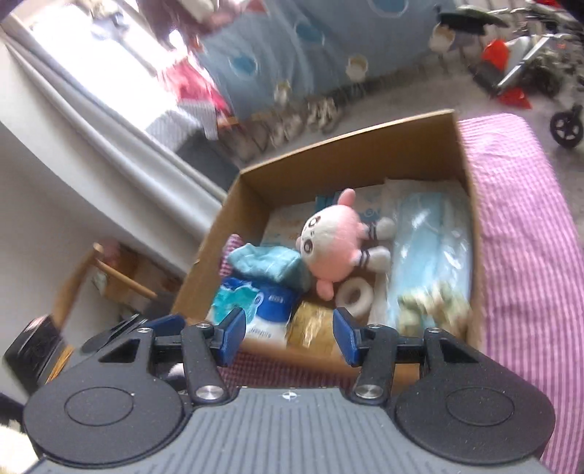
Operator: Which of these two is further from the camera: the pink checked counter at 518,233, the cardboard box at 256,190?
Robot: The cardboard box lies farther out.
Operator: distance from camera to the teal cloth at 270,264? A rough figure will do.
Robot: 371mm or so.
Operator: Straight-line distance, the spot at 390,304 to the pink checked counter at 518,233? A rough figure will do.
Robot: That's roughly 184mm.
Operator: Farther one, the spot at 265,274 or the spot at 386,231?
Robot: The spot at 265,274 is farther.
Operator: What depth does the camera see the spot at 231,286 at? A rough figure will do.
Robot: I'd say 419mm.
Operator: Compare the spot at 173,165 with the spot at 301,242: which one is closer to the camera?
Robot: It looks like the spot at 301,242 is nearer.
